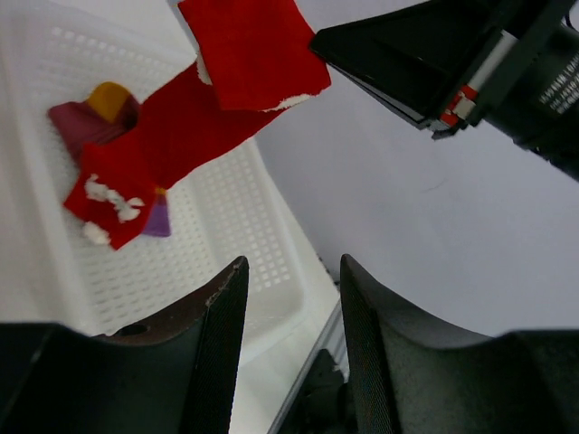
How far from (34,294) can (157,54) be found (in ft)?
0.893

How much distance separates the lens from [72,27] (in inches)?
12.49

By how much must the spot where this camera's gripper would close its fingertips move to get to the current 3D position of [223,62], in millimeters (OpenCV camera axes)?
(-39, -106, 50)

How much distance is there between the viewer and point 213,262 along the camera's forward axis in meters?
0.468

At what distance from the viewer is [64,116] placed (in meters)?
0.362

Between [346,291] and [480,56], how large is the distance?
13.1cm

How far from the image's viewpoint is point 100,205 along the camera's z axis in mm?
348

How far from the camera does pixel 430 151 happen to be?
0.598m

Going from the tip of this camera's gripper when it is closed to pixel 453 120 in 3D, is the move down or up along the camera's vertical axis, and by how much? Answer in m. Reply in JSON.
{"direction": "up", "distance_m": 0.068}

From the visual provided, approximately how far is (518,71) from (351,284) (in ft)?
0.443

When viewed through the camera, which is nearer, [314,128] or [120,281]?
[120,281]

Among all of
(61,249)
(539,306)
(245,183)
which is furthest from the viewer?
(539,306)

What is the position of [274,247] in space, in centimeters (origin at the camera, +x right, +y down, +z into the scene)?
(-2.6, 3.6, 45.4)

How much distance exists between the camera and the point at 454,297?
674 mm

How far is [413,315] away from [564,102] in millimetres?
155

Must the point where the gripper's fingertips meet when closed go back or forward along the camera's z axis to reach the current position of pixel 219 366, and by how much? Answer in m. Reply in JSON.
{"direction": "back", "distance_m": 0.057}

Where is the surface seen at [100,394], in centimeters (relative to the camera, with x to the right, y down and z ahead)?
(-2.5, 2.2, 4.5)

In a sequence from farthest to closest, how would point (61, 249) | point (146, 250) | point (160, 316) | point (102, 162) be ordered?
point (146, 250) > point (102, 162) > point (61, 249) > point (160, 316)

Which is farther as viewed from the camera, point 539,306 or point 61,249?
point 539,306

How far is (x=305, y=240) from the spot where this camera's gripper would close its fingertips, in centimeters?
53.3

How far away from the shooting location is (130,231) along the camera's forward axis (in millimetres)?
350

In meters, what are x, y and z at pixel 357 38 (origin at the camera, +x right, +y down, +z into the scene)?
(0.036, -0.102, 0.200)

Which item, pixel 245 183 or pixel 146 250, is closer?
pixel 146 250

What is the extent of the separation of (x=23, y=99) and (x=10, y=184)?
10.6 cm

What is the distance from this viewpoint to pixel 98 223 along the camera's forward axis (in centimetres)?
34.3

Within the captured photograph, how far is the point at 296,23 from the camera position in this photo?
0.202 meters

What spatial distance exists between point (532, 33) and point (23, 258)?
39.1 cm
